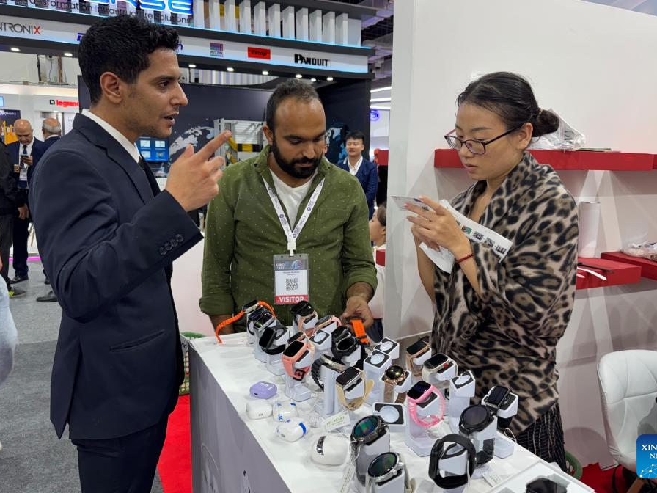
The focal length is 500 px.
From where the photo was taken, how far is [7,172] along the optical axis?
5183 millimetres

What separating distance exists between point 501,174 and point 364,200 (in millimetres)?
638

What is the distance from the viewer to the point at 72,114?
10078 mm

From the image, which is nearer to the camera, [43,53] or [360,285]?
[360,285]

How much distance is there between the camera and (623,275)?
2289 mm

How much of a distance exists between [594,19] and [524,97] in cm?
139

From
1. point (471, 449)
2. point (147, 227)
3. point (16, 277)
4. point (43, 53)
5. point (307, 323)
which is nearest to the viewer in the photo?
point (471, 449)

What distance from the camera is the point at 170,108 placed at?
1.26 m

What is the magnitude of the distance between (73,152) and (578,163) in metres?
1.88

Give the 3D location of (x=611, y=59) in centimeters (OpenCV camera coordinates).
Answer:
(137, -91, 241)

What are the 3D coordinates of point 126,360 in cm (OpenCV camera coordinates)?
(-50, 28, 121)

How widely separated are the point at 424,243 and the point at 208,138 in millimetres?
6214

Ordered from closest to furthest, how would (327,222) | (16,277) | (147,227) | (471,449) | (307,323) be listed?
1. (471,449)
2. (147,227)
3. (307,323)
4. (327,222)
5. (16,277)

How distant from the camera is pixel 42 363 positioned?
3.75m

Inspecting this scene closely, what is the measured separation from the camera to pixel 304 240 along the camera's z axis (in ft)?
5.85

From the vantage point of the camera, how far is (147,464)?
1.38 metres

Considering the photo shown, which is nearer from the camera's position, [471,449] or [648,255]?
[471,449]

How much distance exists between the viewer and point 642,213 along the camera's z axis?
8.89 feet

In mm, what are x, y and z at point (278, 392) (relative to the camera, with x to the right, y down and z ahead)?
(-129, 375, 1272)

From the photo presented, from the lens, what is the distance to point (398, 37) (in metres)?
1.96

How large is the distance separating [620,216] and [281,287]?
6.41ft

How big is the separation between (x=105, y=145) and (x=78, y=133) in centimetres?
8

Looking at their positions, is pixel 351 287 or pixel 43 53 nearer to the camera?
pixel 351 287
